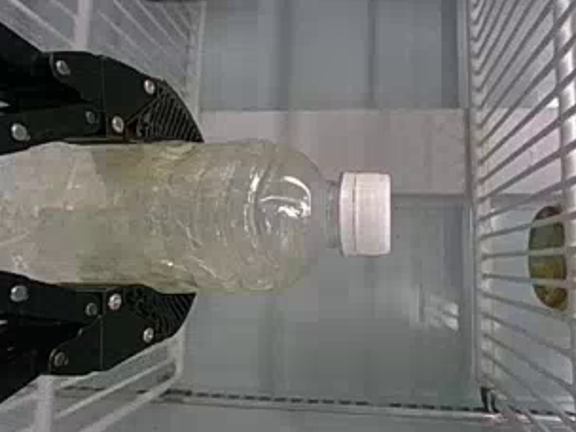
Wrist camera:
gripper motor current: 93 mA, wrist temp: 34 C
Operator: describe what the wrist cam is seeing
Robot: A black gripper holds a clear plastic bottle with a white cap above a pale surface, with white wire racks on the sides and a greenish-brown object behind the bars on the right.
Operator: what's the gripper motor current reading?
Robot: 93 mA
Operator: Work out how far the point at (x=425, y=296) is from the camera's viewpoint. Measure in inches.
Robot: 15.1
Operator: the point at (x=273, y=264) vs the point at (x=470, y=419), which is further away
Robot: point at (x=470, y=419)
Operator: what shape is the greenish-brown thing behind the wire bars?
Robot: oval, elongated
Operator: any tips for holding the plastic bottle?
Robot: grip gently, thin plastic can crumple
